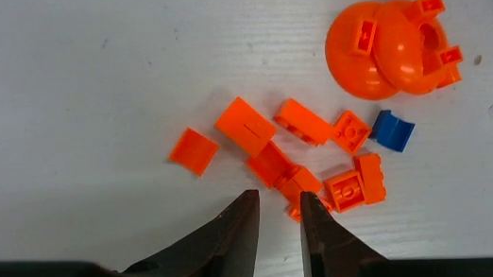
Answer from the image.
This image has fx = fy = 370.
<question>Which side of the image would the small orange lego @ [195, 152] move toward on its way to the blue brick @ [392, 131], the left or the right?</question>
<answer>Right</answer>
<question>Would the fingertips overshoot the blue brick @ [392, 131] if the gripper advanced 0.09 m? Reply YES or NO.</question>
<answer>YES</answer>
